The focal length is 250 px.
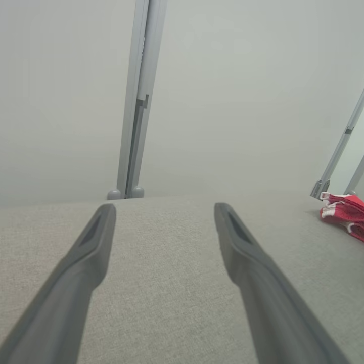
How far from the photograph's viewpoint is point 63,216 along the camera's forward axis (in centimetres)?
32.5

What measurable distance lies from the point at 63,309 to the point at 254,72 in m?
0.817

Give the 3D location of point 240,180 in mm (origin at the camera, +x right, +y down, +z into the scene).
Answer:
(213, -3, 941)

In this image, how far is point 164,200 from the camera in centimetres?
42.6

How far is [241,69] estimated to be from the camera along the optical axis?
28.52 inches

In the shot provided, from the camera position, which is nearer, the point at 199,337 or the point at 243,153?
the point at 199,337

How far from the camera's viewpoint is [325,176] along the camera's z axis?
1215mm

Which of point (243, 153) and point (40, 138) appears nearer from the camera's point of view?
point (40, 138)

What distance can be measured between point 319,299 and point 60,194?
1.812ft

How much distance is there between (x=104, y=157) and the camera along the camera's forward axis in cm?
61.9

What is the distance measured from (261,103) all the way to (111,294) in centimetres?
76.8

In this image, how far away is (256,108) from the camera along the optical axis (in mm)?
820

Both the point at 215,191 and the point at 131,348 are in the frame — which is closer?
the point at 131,348

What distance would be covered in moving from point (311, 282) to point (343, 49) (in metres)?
0.960

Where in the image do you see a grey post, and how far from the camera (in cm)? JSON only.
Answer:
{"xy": [137, 100], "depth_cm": 61.8}

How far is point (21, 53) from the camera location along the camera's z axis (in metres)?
0.436

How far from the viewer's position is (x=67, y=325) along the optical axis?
0.060m

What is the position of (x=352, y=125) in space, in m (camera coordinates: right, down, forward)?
(0.772, -0.257, 1.156)
